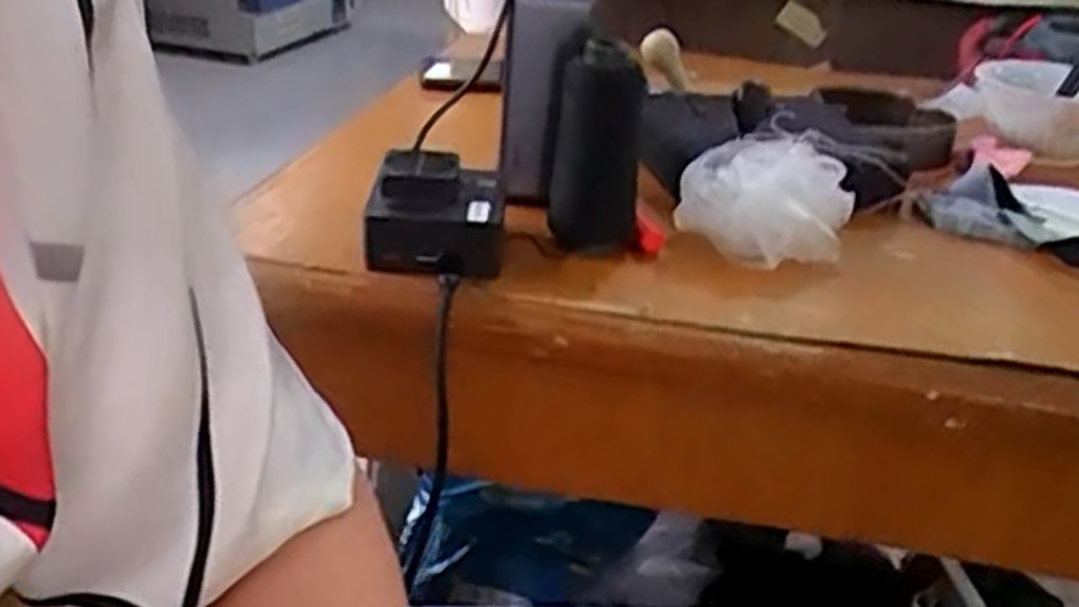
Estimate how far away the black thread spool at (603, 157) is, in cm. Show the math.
Endpoints: (604, 38), (585, 251)
Physical span ~ 12.0 cm
Span in pixels = sqrt((604 - 585)**2 + (251 - 38)**2) = 214 px
Focal length ~ 1120 px
Distance = focal length * physical span / span in pixels = 1120 * 12.0 / 214 = 62.8 cm
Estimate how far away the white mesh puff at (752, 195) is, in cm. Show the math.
Endpoints: (675, 207), (854, 207)
Physical span ~ 10.4 cm
Span in pixels = 854 - 675 = 179 px
Distance = focal length * physical span / span in pixels = 1120 * 10.4 / 179 = 65.1 cm
